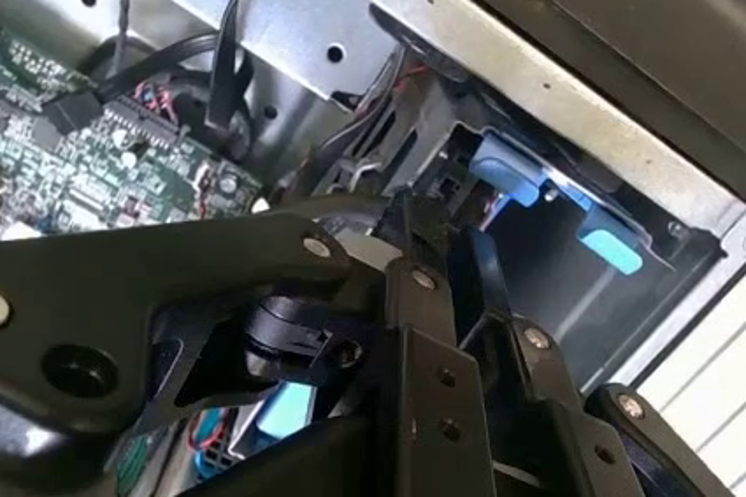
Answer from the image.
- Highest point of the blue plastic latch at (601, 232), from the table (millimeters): 157
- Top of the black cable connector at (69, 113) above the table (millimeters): 40
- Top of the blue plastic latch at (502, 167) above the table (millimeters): 154
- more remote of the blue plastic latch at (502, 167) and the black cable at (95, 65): black cable
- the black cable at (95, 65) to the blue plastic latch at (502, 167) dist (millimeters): 209
